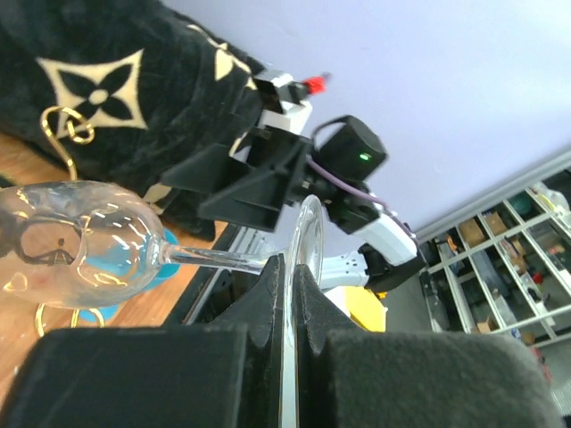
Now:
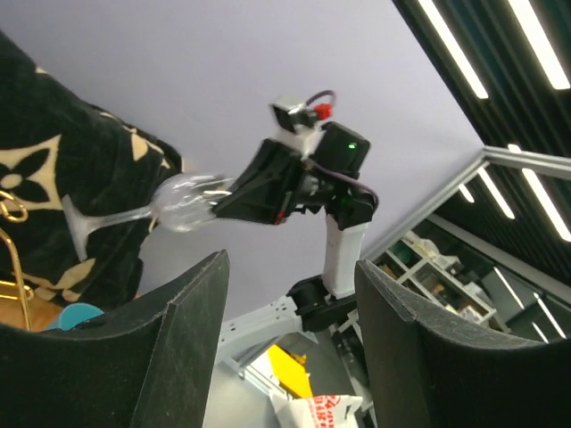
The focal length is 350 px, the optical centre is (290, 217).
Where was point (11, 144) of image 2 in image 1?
[97, 59]
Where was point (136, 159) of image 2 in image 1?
[217, 78]
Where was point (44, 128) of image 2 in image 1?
[126, 42]
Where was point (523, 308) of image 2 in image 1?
out of view
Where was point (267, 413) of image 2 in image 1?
hidden
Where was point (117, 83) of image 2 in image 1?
out of view
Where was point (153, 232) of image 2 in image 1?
[240, 154]
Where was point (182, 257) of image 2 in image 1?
hidden
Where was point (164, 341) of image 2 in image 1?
on the gripper
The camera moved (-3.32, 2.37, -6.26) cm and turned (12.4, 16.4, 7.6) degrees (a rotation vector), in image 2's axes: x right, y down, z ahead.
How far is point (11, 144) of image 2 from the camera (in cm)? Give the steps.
Same point in image 1: (97, 59)
Lens distortion: small
Corrected for the turn = (97, 59) rotated by (-12.4, -16.4, -7.6) degrees = (-60, 155)
Shift in x = -60 - 11 = -71 px
Pixels from centre = -60 - 290 = -350 px
Depth = (focal length × move right - pixels from centre × move ahead) / shift = (350 × (-3.32) - (-350) × (-6.26)) / (-71) = (-1162 - 2191) / (-71) = -3353 / (-71) = 47.2 cm
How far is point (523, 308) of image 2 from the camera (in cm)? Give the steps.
Same point in image 1: out of view, so can't triangulate
Depth by eye ≈ 411.9 cm
